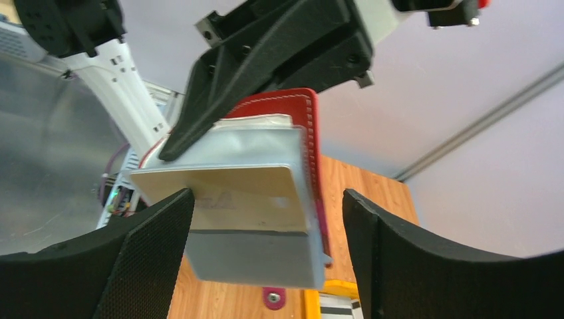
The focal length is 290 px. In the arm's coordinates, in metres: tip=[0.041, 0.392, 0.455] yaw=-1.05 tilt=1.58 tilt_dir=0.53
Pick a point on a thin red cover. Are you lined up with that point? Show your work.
Thin red cover: at (292, 102)
Where the gripper would land if lowered vertically: (267, 195)
Gap right in the picture ≈ -0.009 m (as if seen from straight overhead; perspective puts the point's pixel right of the landing spot)
Gap up in the picture ≈ 0.020 m
Picture right, in the arm's axes = (cos(yaw), sin(yaw)) = (cos(-1.05), sin(-1.05)) = (0.498, -0.867)
Picture up, in the arm's axes = (-sin(yaw), cos(yaw)) = (0.867, 0.498)
Move = gap right × picture right + gap up × picture up = -0.009 × (0.498, -0.867) + 0.020 × (0.867, 0.498) = (0.013, 0.018) m
New position = tip + move = (0.041, 0.392) + (0.013, 0.018) = (0.054, 0.410) m
Length of the move = √(0.013² + 0.018²) = 0.022 m
Lined up (within 0.02 m)? 0.022 ≥ 0.02, so no
